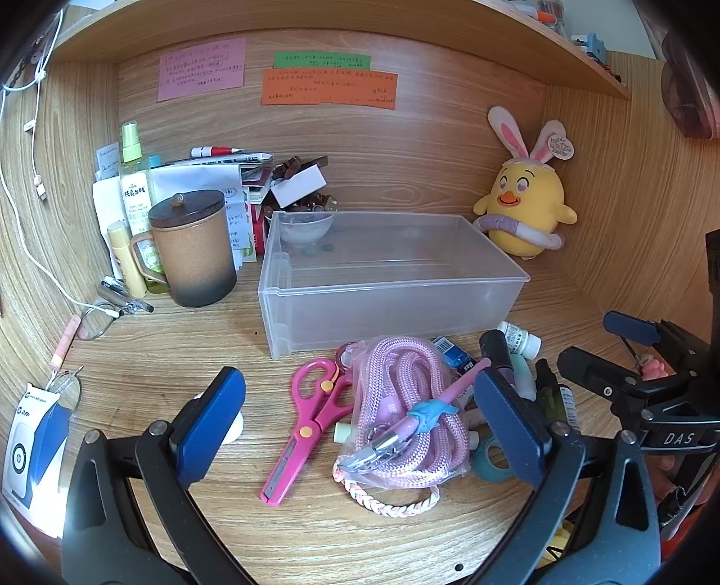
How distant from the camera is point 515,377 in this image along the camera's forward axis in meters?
0.205

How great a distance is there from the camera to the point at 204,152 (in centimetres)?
33.5

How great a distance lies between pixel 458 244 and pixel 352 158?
0.708 ft

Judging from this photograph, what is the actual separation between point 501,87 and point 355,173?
1.090ft

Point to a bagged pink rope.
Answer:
[405,405]

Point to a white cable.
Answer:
(27,252)

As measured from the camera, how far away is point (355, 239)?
1.167ft

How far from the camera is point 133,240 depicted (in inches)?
8.90

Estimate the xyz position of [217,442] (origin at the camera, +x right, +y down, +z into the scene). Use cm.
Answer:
(-4.9, 5.2, 7.6)

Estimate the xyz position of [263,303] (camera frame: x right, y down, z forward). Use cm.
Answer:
(-7.2, 0.9, 19.6)

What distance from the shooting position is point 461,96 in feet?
1.207

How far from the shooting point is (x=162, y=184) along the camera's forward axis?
0.797ft

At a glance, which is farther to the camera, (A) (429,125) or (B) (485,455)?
(A) (429,125)

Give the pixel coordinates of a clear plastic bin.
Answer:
[405,311]

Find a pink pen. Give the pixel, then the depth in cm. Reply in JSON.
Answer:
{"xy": [432, 405], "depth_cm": 15.8}

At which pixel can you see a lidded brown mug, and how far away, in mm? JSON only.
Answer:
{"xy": [194, 252], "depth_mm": 239}

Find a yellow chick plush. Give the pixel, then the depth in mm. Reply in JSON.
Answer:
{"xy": [527, 203], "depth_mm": 367}

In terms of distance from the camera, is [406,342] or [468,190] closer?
[406,342]

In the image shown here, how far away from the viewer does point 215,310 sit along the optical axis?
27.9 centimetres

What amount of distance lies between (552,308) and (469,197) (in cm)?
27.2

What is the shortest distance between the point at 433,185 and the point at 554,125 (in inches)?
10.95

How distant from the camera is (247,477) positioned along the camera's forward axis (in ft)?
0.485

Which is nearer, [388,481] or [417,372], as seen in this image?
[388,481]
